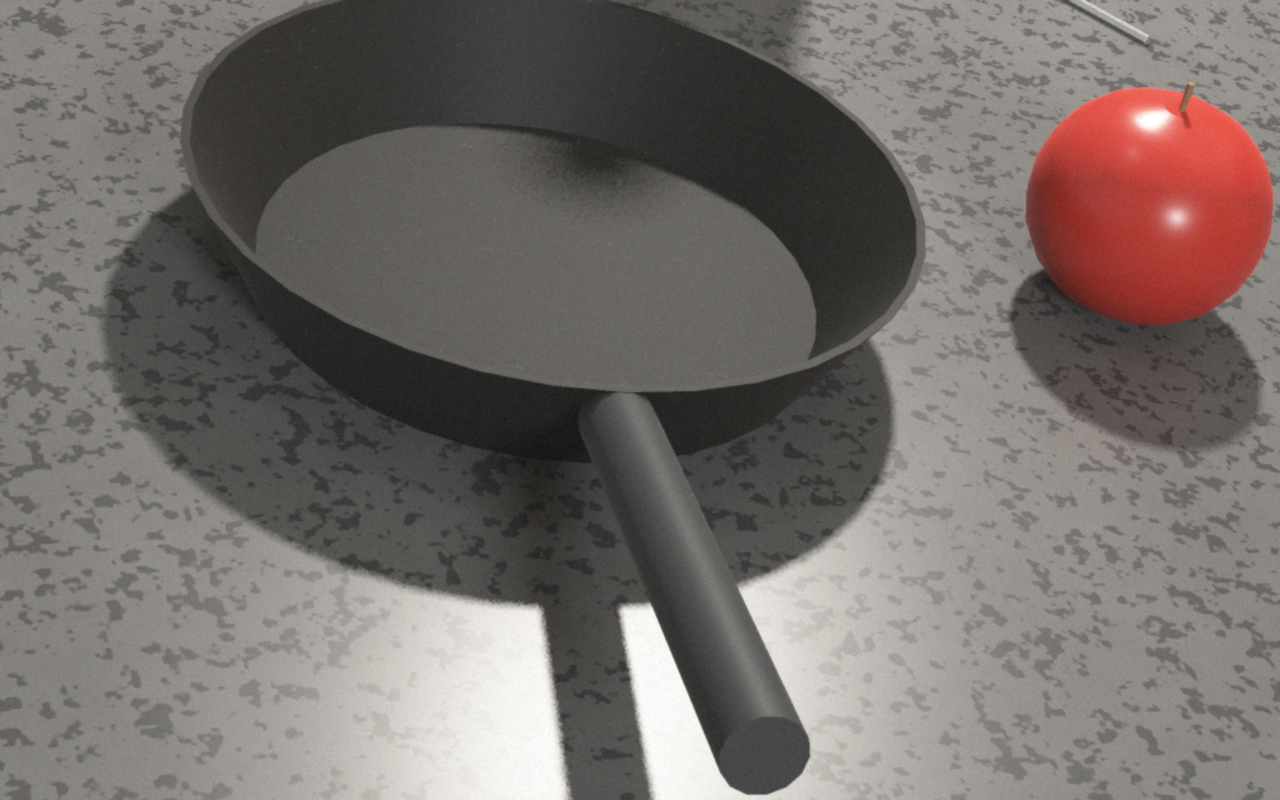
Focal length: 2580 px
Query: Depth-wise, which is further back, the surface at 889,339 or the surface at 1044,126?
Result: the surface at 1044,126
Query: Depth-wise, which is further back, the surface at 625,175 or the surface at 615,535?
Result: the surface at 625,175
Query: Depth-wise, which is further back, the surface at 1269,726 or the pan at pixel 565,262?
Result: the pan at pixel 565,262
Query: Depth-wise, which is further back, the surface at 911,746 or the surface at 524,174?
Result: the surface at 524,174
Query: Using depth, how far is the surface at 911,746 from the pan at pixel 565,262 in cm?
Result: 23.0 centimeters
